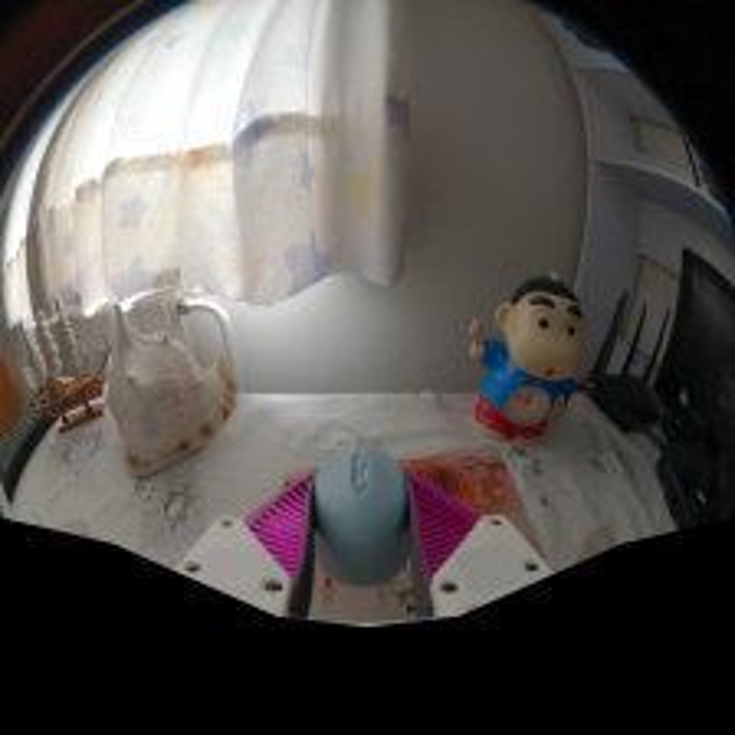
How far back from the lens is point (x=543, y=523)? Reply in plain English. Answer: The depth of point (x=543, y=523) is 24.1 centimetres.
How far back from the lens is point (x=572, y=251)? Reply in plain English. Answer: The depth of point (x=572, y=251) is 51.2 centimetres.
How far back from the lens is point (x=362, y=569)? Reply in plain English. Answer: The depth of point (x=362, y=569) is 11.5 centimetres.
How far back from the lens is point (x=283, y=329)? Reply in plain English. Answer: The depth of point (x=283, y=329) is 59.9 centimetres.
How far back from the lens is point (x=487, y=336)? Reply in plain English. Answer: The depth of point (x=487, y=336) is 62.5 centimetres.
